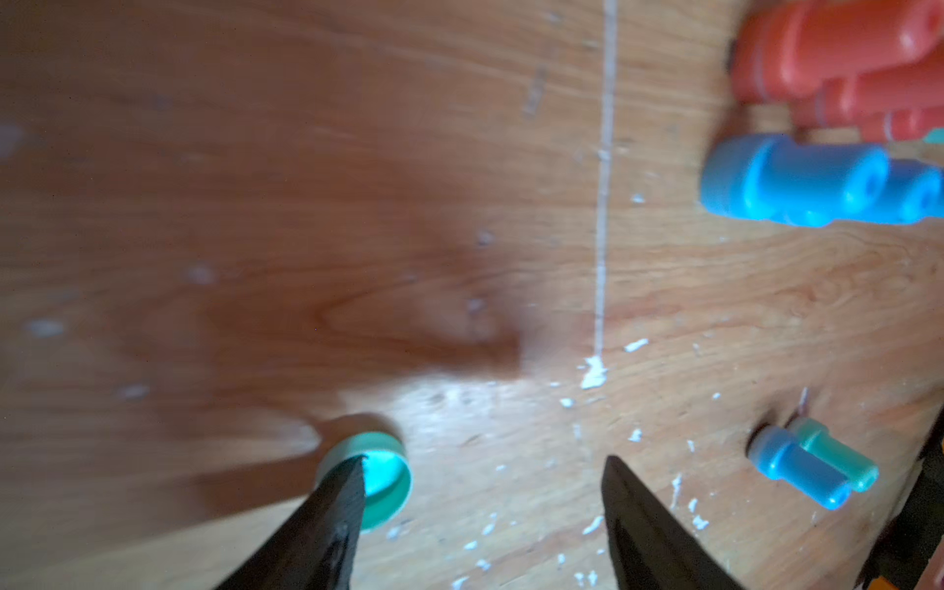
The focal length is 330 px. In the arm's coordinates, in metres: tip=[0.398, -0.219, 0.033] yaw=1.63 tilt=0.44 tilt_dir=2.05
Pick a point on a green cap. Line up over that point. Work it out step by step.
Green cap: pixel (389, 486)
Spot straight below the gripper: (460, 438)
Gap right in the image ≈ -0.024 m
Gap up in the image ≈ -0.009 m
Image right, in the arm's axes = (cos(yaw), sin(yaw)) = (cos(1.63), sin(1.63)) = (-0.059, 0.998)
Image up, in the arm's axes = (-sin(yaw), cos(yaw)) = (-0.998, -0.059)
Move = gap right × image right + gap up × image up = -0.024 × (-0.059, 0.998) + (-0.009) × (-0.998, -0.059) = (0.010, -0.023) m
New position = tip + move = (0.398, -0.219) + (0.010, -0.023) = (0.408, -0.242) m
Distance to move = √(0.010² + (-0.023)²) = 0.025 m
Lined up to begin with (within 0.02 m)? 0.025 ≥ 0.02, so no
